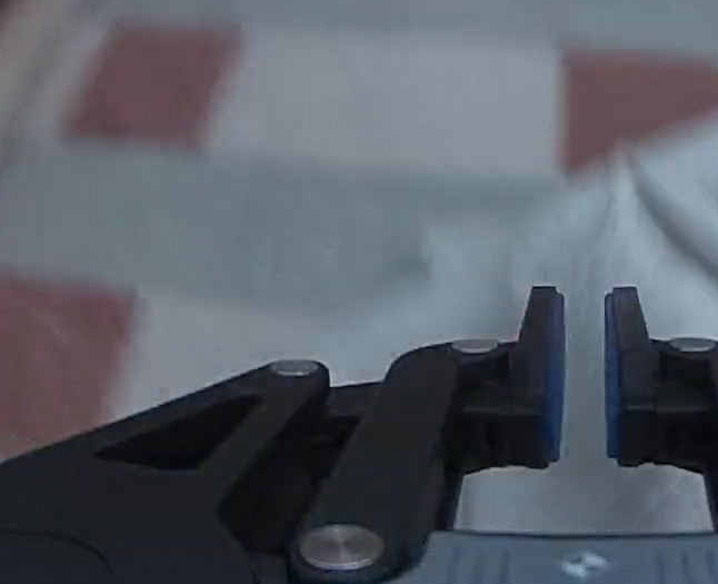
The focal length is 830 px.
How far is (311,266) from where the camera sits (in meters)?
0.297

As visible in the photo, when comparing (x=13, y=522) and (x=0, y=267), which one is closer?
(x=13, y=522)

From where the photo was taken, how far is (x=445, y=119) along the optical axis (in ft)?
1.072

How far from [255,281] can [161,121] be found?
0.091 meters

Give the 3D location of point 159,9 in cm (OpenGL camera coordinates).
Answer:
(-10.0, 12.8, -37.6)

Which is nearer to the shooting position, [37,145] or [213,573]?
[213,573]

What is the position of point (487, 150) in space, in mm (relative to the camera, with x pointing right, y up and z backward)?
(49, 55, -316)

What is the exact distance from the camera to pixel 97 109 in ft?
1.135

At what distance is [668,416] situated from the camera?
0.097 metres

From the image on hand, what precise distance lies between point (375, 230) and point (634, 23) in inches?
6.19

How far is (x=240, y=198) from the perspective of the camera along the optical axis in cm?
31.6

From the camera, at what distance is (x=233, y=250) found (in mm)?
305

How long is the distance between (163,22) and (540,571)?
1.167 feet

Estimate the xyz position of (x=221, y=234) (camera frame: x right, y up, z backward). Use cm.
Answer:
(-5.2, 2.0, -30.9)

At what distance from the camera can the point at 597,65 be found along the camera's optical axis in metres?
0.335

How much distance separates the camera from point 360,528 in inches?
2.82

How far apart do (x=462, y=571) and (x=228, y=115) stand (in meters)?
0.295

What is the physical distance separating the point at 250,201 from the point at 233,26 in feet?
0.330

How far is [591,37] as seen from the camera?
1.122 feet

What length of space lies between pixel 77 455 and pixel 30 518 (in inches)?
0.43

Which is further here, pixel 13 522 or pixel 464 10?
pixel 464 10
